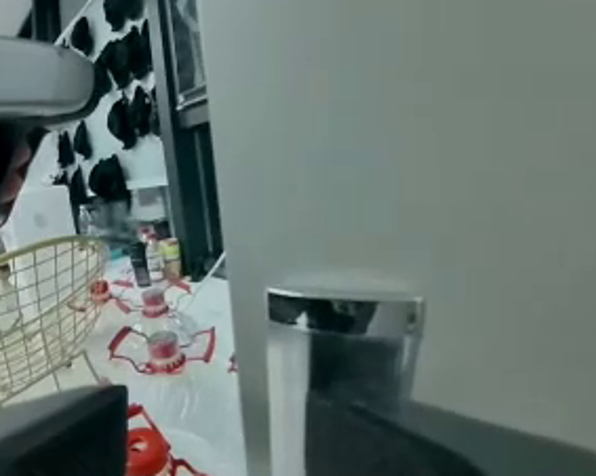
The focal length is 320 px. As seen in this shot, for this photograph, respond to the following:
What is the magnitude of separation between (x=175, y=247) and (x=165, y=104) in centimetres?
61.1

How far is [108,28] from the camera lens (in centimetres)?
138.5

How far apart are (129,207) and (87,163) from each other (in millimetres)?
531

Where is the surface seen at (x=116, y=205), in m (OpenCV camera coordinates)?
(-1.152, -0.212, 1.815)

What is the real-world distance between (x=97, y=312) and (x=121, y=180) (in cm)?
112.6

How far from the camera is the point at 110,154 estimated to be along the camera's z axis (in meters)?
1.652

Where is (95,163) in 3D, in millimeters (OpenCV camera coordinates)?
(-1305, -502, 1771)

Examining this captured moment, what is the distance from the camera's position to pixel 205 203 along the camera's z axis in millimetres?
1392

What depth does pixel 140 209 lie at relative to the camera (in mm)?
1716

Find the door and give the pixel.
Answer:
[533,119]

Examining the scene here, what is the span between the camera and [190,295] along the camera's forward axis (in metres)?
0.861

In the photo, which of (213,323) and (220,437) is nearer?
(220,437)

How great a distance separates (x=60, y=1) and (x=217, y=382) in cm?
304.6

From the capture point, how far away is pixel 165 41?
1.092 m

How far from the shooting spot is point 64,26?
69.55 inches

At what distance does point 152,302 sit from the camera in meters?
0.759

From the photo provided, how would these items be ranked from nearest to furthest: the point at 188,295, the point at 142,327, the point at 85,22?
the point at 142,327, the point at 188,295, the point at 85,22
